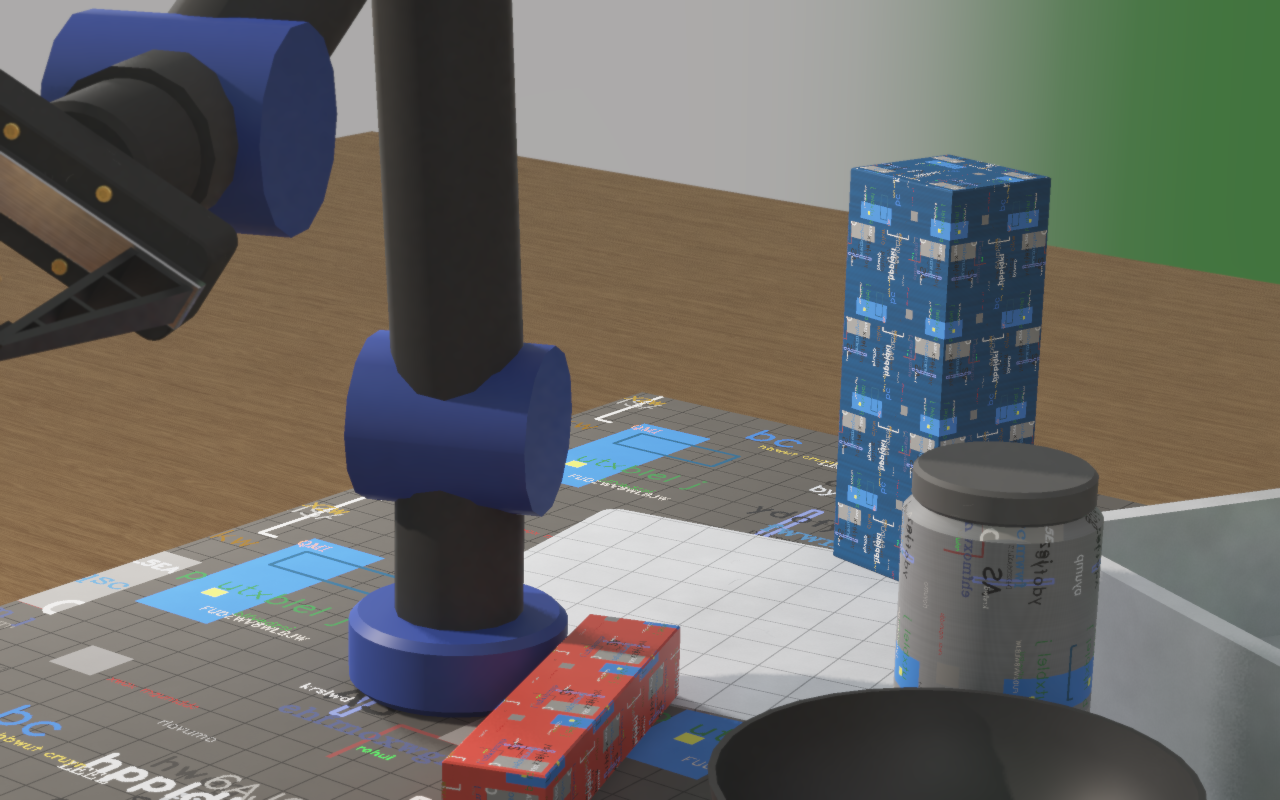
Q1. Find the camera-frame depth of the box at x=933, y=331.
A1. The distance from the camera to the box at x=933, y=331 is 1.41 m.

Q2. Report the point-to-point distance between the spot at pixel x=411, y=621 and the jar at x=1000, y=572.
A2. The Euclidean distance from the spot at pixel x=411, y=621 to the jar at x=1000, y=572 measures 0.29 m.

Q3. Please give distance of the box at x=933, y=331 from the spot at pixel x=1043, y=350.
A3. A string stretched from the box at x=933, y=331 to the spot at pixel x=1043, y=350 would measure 4.12 m.

